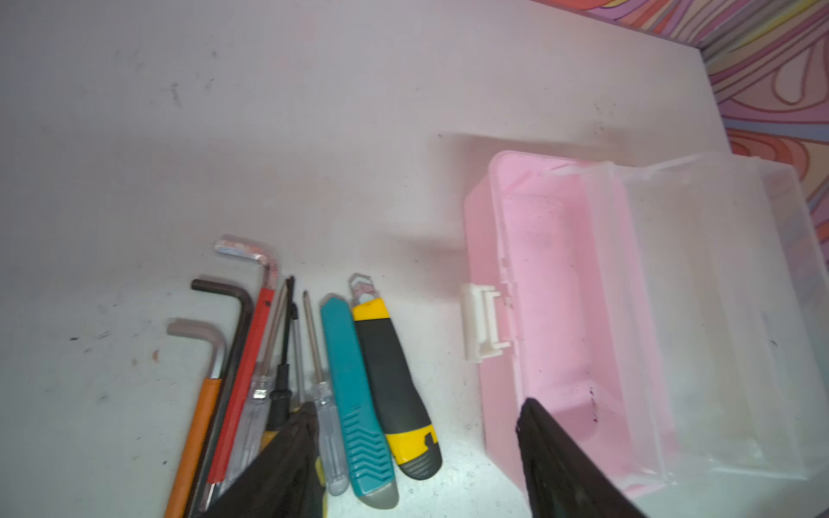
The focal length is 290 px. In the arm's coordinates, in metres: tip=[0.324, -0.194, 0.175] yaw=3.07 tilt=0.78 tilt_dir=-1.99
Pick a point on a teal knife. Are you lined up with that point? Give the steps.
Teal knife: at (355, 404)
Spot straight below the gripper: (353, 370)
Error right in the picture ≈ 0.003 m
Error up in the picture ≈ -0.025 m
Picture right, in the arm's axes = (cos(yaw), sin(yaw)) = (cos(3.07), sin(3.07)) = (-0.997, 0.072)
Picture up, in the arm's axes = (-sin(yaw), cos(yaw)) = (-0.072, -0.997)
Move = error right × picture right + error up × picture up = 0.003 × (-0.997, 0.072) + (-0.025) × (-0.072, -0.997) = (-0.001, 0.025) m
New position = tip + move = (0.324, -0.194) + (-0.001, 0.025) = (0.323, -0.169) m
Length of the move = √((-0.001)² + 0.025²) = 0.025 m
Lined up (within 0.02 m)? 0.025 ≥ 0.02, so no
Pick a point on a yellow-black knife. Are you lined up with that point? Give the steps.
Yellow-black knife: at (389, 380)
Spot straight below the gripper: (353, 370)
Error right in the picture ≈ 0.030 m
Error up in the picture ≈ -0.009 m
Picture right, in the arm's axes = (cos(yaw), sin(yaw)) = (cos(3.07), sin(3.07)) = (-0.997, 0.072)
Picture up, in the arm's axes = (-sin(yaw), cos(yaw)) = (-0.072, -0.997)
Move = error right × picture right + error up × picture up = 0.030 × (-0.997, 0.072) + (-0.009) × (-0.072, -0.997) = (-0.029, 0.011) m
New position = tip + move = (0.324, -0.194) + (-0.029, 0.011) = (0.295, -0.183) m
Length of the move = √((-0.029)² + 0.011²) = 0.031 m
Lined up (within 0.02 m)? 0.031 ≥ 0.02, so no
